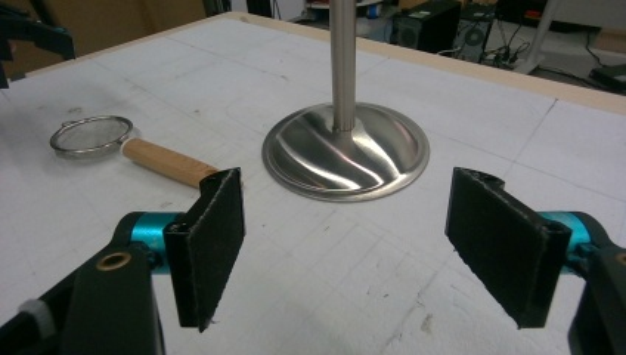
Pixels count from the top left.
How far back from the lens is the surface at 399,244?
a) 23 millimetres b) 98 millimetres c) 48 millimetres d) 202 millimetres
d
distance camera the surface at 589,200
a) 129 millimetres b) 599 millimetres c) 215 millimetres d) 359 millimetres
c
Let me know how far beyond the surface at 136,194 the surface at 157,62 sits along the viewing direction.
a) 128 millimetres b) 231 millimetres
b
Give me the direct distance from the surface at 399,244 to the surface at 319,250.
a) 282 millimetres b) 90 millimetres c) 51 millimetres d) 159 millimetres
c
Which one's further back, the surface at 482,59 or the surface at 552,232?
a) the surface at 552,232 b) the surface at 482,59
b
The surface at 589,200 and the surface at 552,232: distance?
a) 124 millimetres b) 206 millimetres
b
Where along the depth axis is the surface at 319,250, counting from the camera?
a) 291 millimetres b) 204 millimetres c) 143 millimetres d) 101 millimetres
b
